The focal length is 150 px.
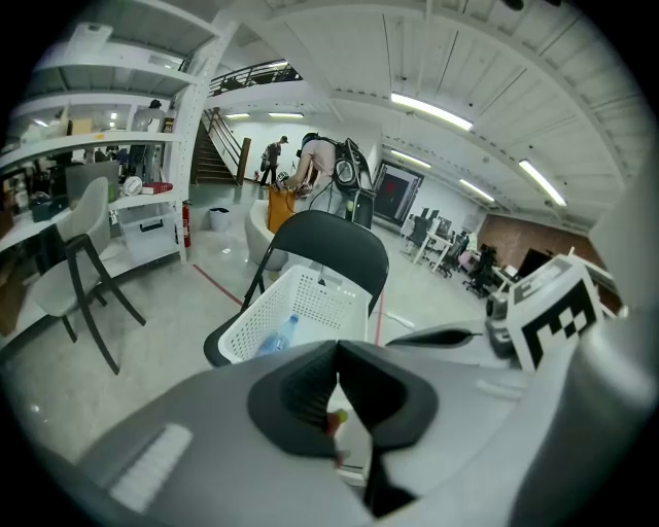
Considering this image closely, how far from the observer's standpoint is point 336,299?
1.684ft

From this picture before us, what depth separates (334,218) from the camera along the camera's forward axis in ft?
1.799

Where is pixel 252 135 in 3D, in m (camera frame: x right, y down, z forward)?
(-2.653, -4.204, 3.883)

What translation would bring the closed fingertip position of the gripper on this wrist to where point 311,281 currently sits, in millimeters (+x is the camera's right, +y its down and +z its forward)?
(-82, 8, 398)

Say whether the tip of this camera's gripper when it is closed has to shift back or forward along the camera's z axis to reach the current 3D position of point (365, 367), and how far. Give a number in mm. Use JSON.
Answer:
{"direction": "back", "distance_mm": 33}

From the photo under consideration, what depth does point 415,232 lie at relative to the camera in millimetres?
3249

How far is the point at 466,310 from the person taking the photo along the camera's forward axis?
2066mm

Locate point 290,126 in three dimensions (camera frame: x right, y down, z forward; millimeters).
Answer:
(-1260, -4045, 3595)

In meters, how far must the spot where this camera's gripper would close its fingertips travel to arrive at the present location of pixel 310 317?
0.483

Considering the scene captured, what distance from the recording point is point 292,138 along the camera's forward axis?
3.747m

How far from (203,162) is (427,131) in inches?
207.53

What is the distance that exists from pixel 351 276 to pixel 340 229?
172mm

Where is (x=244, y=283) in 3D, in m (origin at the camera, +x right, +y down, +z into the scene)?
(-0.739, 0.170, 1.178)

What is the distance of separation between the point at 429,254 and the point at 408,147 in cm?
326.4

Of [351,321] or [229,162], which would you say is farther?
[229,162]

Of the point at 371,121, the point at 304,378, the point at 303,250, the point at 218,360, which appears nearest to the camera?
the point at 304,378

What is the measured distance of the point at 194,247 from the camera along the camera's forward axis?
1285 millimetres

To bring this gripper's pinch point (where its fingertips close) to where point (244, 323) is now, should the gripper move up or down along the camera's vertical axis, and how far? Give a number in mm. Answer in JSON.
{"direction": "down", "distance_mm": 68}

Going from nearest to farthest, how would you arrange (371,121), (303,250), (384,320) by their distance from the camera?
(303,250) < (384,320) < (371,121)

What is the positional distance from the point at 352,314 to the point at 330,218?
0.346 metres

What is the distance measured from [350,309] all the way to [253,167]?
5.728m

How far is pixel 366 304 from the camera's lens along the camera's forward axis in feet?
1.417

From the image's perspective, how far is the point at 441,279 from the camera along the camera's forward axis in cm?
292.7

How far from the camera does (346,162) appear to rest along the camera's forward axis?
0.911 metres

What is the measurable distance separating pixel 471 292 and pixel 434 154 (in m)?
3.857

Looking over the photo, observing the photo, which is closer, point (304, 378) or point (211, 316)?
point (304, 378)
